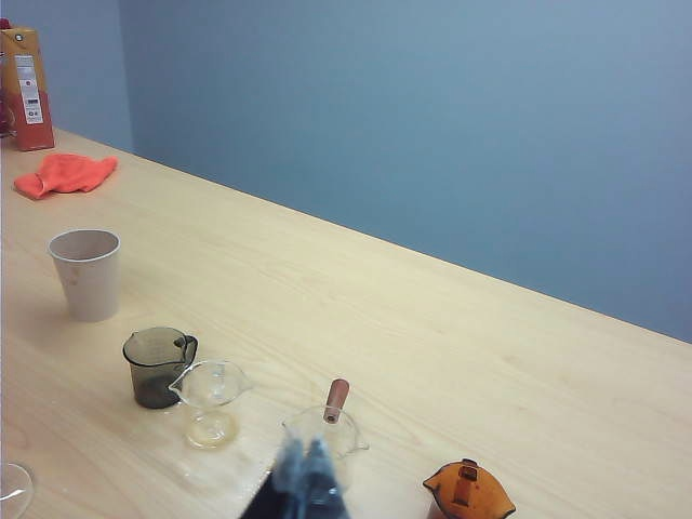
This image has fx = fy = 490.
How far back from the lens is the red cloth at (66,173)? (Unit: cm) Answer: Around 89.7cm.
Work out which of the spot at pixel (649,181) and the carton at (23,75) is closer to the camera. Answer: The carton at (23,75).
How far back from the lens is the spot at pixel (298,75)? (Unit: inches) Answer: Around 69.2in.
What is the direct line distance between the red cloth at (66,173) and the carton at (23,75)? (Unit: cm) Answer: Around 24.3cm.
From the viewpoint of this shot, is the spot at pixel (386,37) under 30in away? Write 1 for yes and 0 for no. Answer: 0
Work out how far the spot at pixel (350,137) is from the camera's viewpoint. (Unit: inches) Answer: Around 70.3in.
